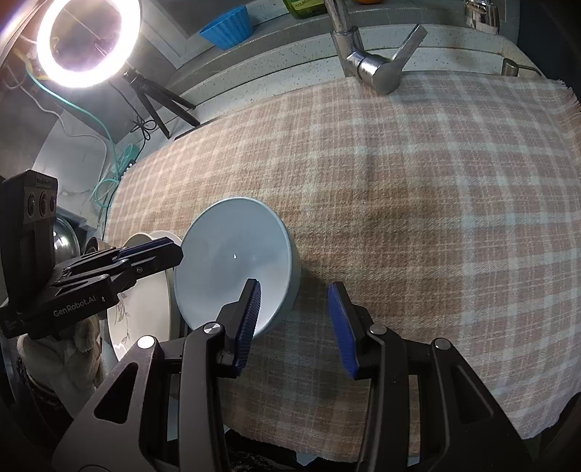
Of the spot at pixel [368, 395] and the spot at pixel [211, 170], the lower depth value goes to the spot at pixel [368, 395].
The spot at pixel [107, 211] sits 51.0 cm from the camera.
The estimated depth of the spot at pixel [315, 95] from the camera is 25.5 cm.
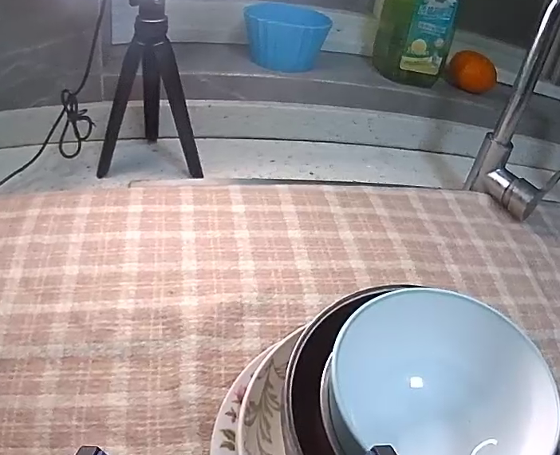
Of the spot at pixel [289, 410] and the spot at pixel [157, 274], the lower depth value goes to the spot at pixel [289, 410].
The spot at pixel [370, 318] sits 21.8 cm from the camera.
The estimated depth of the spot at pixel [309, 206] from the camera is 48.0 cm.
